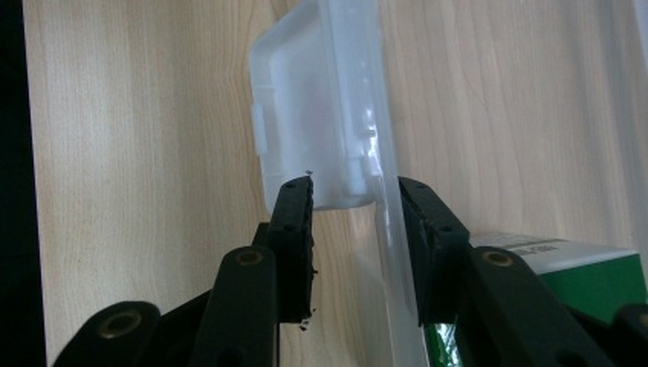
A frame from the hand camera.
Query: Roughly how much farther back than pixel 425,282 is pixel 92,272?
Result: about 3.7 in
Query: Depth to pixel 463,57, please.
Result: about 7.6 in
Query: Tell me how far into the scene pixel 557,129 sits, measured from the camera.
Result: about 7.7 in
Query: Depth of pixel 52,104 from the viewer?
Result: about 6.8 in
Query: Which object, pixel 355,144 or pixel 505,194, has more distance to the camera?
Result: pixel 505,194
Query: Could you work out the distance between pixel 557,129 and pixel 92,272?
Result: about 10.6 in
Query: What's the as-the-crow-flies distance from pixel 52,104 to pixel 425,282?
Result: about 7.9 in
